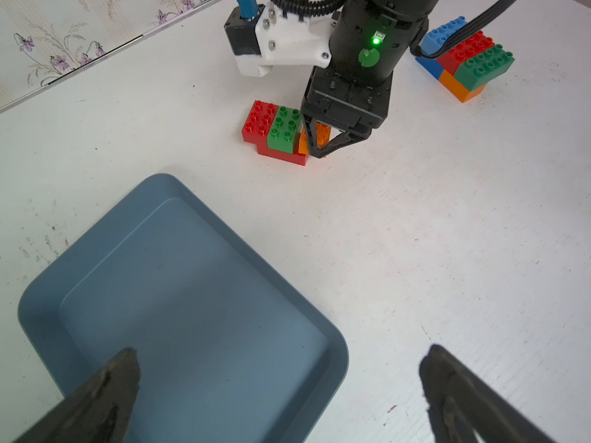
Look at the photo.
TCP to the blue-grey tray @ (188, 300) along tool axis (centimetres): 16.0
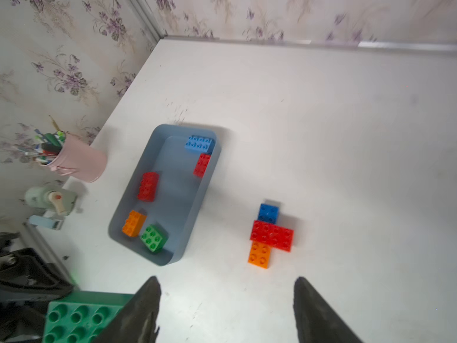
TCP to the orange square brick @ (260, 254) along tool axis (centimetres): 17.2
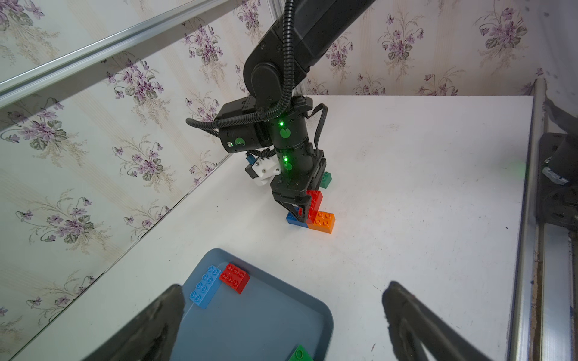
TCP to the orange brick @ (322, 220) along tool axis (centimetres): 25.6
